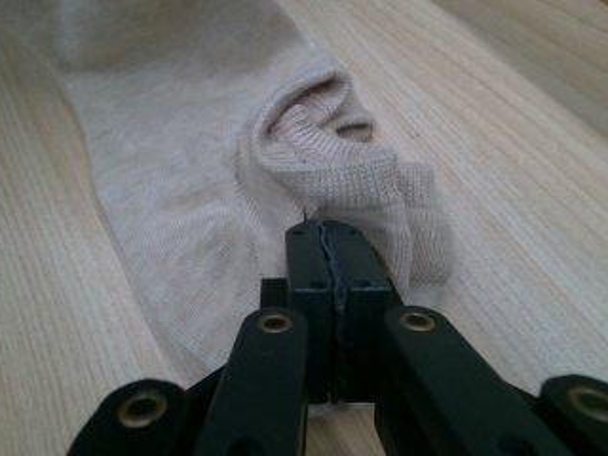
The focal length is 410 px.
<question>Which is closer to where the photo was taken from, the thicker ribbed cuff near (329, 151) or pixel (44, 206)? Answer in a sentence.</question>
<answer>Out of the thicker ribbed cuff near (329, 151) and pixel (44, 206), closest to the camera is the thicker ribbed cuff near (329, 151).</answer>
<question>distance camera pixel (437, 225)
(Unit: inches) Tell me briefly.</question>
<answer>The camera is separated from pixel (437, 225) by 3.8 inches.</answer>
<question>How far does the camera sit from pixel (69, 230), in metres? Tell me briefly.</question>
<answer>Pixel (69, 230) lies at roughly 0.126 metres from the camera.</answer>
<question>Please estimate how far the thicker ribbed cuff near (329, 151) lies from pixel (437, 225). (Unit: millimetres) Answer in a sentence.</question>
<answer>The 3D distance between the thicker ribbed cuff near (329, 151) and pixel (437, 225) comes to 31 millimetres.</answer>
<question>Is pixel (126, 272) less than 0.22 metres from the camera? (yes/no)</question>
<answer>yes</answer>
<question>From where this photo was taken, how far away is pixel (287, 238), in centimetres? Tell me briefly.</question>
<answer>Measured from the camera, pixel (287, 238) is 8.8 centimetres away.</answer>
